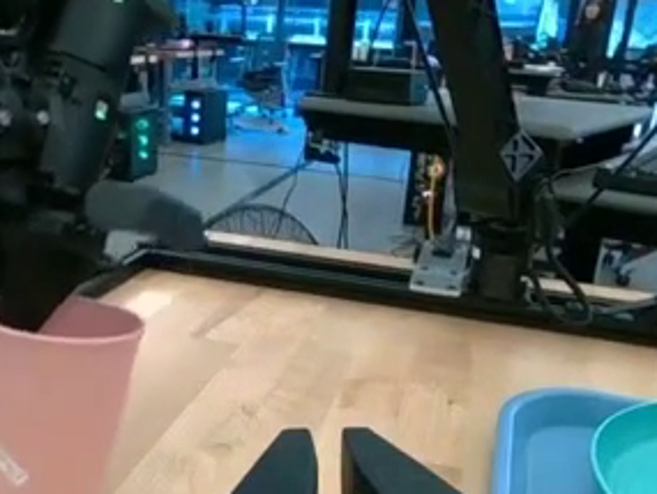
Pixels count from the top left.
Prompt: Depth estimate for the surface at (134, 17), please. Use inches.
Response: Approx. 14.9 inches

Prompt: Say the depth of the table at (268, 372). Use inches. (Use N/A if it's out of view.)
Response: Approx. 24.0 inches

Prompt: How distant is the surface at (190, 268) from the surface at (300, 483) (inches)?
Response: Approx. 30.1 inches

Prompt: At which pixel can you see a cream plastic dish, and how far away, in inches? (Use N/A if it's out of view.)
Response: N/A

